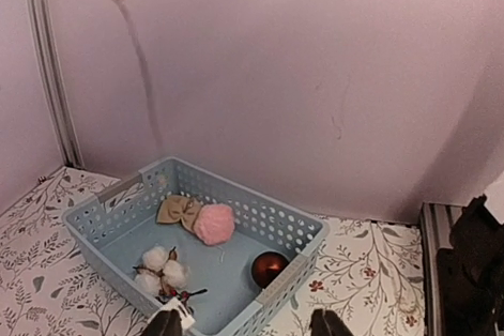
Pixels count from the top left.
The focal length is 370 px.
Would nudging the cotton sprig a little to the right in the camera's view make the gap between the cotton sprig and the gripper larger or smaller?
Smaller
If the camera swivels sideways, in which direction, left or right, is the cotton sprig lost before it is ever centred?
Right
